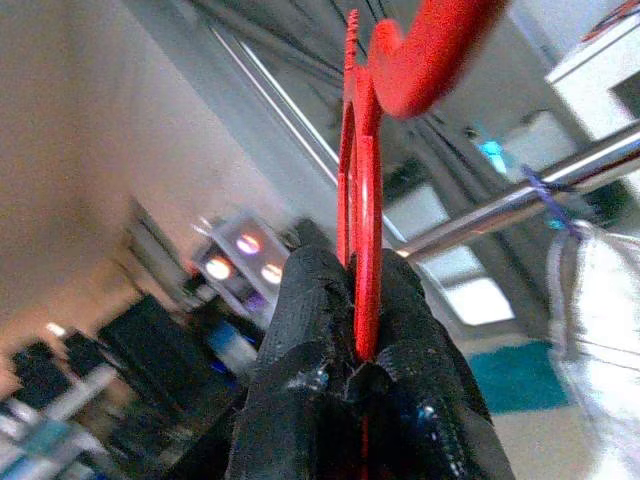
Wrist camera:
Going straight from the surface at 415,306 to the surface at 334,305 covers 1.6 centimetres.
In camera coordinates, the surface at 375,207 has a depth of 6.3 centimetres.
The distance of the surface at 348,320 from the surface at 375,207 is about 1.8 centimetres.
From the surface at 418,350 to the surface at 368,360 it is 0.8 centimetres.
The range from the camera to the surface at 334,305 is 6.6 centimetres.
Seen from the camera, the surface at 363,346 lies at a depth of 6.2 centimetres.
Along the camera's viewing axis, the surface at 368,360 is 6.3 centimetres out.
